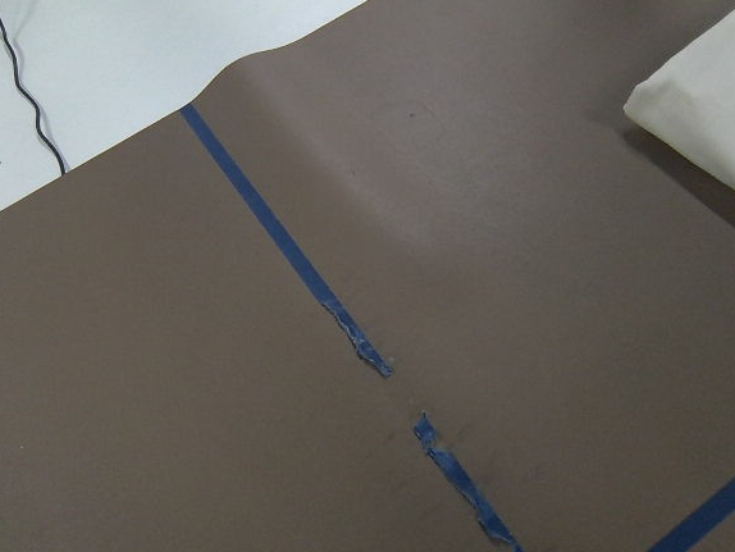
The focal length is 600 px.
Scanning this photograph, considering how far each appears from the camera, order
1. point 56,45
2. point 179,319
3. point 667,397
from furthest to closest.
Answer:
point 56,45 → point 179,319 → point 667,397

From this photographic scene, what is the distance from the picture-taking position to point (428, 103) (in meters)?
0.408

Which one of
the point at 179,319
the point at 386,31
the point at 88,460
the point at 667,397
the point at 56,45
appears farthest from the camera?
the point at 56,45

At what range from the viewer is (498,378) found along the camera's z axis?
314 millimetres

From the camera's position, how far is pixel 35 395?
34.6cm

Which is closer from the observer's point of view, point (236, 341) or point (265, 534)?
point (265, 534)

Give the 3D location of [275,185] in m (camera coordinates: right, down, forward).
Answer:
(-0.060, -0.060, 0.393)

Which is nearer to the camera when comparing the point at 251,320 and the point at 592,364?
the point at 592,364

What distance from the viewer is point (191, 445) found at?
0.320 meters

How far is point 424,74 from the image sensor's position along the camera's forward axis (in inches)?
16.56

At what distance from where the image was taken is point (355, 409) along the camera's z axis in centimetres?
31.7

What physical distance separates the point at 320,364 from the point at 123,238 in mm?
162

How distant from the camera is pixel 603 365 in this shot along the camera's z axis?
0.309 metres

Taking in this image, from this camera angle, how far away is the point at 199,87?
1.958 feet

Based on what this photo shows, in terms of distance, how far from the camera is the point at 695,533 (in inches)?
10.52

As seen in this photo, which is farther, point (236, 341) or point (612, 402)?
point (236, 341)

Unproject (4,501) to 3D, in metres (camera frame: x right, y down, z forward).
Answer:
(-0.195, 0.121, 0.319)

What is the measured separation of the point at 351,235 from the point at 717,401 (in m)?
0.217

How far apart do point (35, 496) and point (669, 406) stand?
33.4cm

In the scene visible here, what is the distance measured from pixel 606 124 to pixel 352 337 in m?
0.213

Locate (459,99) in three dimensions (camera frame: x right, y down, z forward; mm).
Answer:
(62, -120, 407)

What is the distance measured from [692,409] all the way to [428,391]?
0.131 m

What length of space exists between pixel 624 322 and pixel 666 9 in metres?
0.248
